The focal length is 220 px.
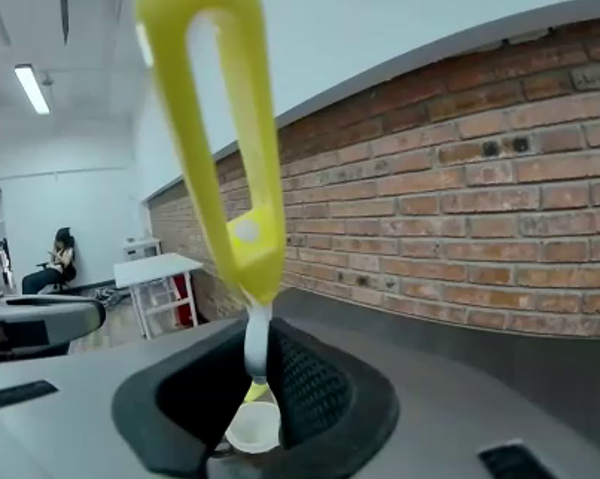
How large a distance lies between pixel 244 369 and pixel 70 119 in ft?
14.85

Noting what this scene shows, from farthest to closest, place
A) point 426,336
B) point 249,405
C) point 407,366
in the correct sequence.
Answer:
1. point 426,336
2. point 407,366
3. point 249,405

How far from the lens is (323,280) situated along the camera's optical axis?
867 mm

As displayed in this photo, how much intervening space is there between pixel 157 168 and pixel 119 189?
1719mm

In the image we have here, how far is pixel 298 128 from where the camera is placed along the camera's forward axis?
78.8 centimetres

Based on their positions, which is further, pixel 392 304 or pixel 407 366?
pixel 392 304

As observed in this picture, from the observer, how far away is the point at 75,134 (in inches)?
87.98

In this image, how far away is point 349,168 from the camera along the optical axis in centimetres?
69.1

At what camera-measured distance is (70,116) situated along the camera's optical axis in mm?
2124

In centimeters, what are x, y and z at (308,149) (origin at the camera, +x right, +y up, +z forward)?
(3.8, 32.7, 78.0)

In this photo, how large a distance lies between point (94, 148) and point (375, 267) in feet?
13.76

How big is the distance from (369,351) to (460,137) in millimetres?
557

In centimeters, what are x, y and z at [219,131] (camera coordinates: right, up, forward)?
(-37.1, 50.4, 92.6)

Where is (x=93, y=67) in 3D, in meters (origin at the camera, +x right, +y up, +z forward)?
(-2.401, 1.972, 1.484)

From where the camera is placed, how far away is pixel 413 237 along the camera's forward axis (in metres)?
0.60

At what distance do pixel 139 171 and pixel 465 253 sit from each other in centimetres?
374.6

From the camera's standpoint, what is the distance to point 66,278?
216.5 cm

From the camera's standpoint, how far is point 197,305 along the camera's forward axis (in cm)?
200.9

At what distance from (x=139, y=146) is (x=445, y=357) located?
3740 mm

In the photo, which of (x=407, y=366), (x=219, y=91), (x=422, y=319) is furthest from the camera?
(x=219, y=91)

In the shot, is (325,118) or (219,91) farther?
(219,91)

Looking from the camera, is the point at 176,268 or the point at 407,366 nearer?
the point at 407,366

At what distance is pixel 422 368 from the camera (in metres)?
0.44
